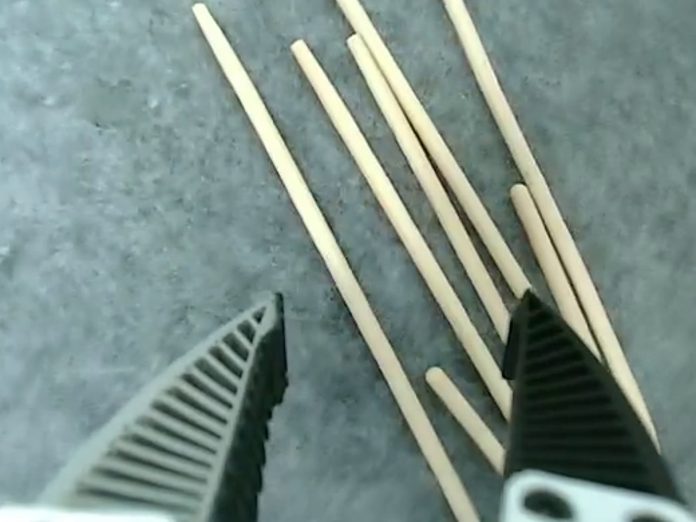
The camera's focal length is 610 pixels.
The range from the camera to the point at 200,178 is 15.1 centimetres.
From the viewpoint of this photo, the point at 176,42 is 14.8 centimetres away.
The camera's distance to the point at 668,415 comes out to 18.5 centimetres.
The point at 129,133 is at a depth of 14.7 centimetres.
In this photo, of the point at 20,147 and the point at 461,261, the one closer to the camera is the point at 20,147.
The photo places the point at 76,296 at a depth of 14.9 centimetres.
